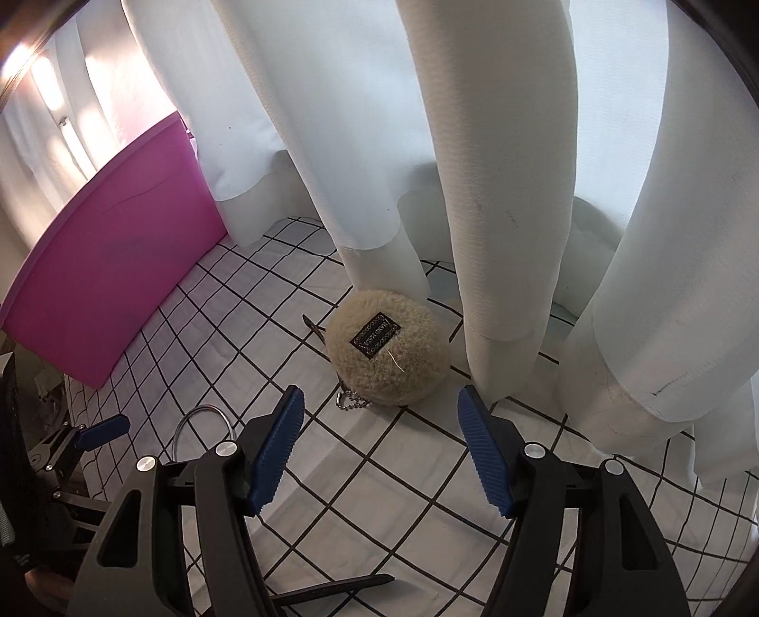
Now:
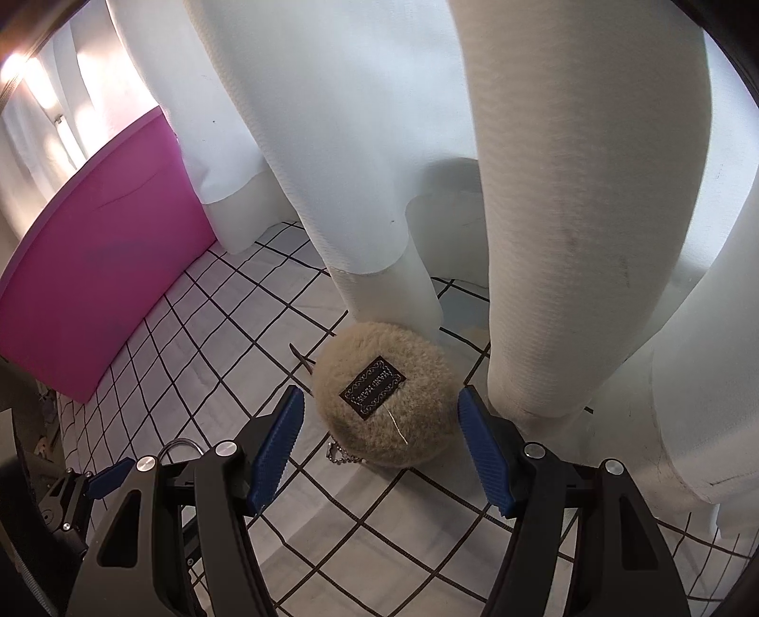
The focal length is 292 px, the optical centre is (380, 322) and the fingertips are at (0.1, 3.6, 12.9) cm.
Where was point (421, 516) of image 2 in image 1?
[419, 447]
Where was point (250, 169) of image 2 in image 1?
[261, 170]
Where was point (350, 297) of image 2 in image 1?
[355, 270]
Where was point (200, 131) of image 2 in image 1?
[217, 136]
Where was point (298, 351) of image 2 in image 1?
[310, 320]
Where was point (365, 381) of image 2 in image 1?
[369, 330]
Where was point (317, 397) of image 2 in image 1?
[330, 349]
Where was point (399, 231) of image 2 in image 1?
[392, 218]
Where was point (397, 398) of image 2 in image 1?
[395, 341]
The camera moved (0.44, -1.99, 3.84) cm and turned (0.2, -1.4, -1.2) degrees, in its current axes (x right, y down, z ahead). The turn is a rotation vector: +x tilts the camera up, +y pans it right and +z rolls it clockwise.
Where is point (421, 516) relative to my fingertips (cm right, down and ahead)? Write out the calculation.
Match in image 1: (419, 447)
Lens distortion: too large to triangulate
Depth by eye ~ 12.0 cm
Right of the camera ~ 2.0 cm
Down from the camera ~ 9.6 cm
Offset = (right, down, depth) - fingertips = (2.0, 9.6, 12.0) - (0.1, 3.6, 12.9) = (1.9, 6.0, -0.9) cm
If I closed now, would that point be between the fingertips? no
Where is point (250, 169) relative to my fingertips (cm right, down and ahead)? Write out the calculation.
Match in image 1: (261, 170)
Lens distortion: large, but it mostly cancels out here
With the camera's turn undone = (261, 170) rotated by (-0.2, 1.4, 1.2) degrees = (273, 170)
Disparity in x = 273 - 250 = 23 px
Pixels from centre = 273 - 380 = -107 px
Depth = (focal length * move right - pixels from centre * move ahead) / disparity = (292 * 0.44 - (-107) * 3.84) / 23 = (128.48 - (-410.88)) / 23 = 539.36 / 23 = 23.5 cm
Right of the camera ~ -12.7 cm
Down from the camera ~ -15.0 cm
Offset = (right, down, depth) - fingertips = (-12.7, -15.0, 23.5) - (0.1, 3.6, 12.9) = (-12.8, -18.6, 10.6) cm
If I closed now, would that point be between the fingertips? no
